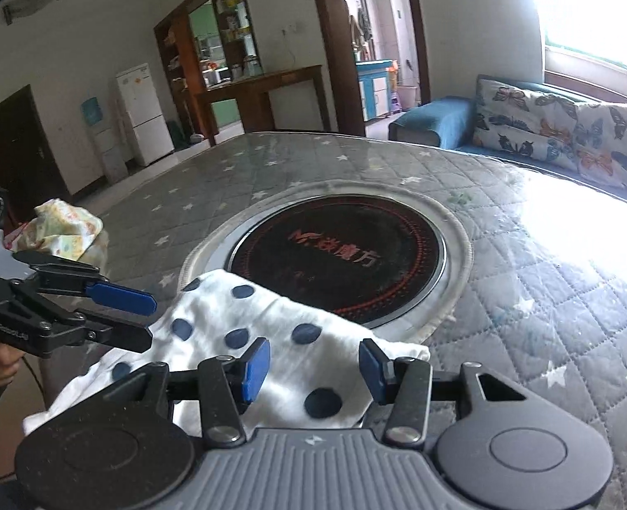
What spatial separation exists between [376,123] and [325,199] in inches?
121.38

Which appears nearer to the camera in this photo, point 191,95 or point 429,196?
point 429,196

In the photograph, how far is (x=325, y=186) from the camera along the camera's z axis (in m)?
0.46

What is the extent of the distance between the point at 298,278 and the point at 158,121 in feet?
14.31

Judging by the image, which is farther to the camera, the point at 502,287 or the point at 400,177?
the point at 400,177

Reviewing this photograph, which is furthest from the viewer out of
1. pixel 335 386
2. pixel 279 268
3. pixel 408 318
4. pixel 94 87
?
pixel 94 87

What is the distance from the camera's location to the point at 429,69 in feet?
5.52

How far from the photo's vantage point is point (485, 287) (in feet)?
0.81

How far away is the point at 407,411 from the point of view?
2.45 inches

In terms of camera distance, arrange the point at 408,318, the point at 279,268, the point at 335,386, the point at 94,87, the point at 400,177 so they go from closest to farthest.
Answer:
the point at 335,386 < the point at 408,318 < the point at 279,268 < the point at 400,177 < the point at 94,87

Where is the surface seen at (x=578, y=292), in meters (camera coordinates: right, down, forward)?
(0.256, 0.031, 0.214)

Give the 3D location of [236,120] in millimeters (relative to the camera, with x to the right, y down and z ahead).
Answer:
(-1069, -1889, 3922)

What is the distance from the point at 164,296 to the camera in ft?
1.03

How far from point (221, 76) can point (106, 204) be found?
2.58 metres

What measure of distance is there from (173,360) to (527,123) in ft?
5.73

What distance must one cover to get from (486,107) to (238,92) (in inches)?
66.52

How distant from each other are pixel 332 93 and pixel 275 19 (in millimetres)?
936

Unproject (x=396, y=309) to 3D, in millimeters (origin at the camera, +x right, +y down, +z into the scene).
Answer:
(70, 46, 251)

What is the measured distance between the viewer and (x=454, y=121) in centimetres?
126.3

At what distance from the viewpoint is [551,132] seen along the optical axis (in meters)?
1.13

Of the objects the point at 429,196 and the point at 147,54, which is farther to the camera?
the point at 147,54

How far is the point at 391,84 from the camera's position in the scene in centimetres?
319.5

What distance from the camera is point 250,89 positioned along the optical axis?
1.98 m
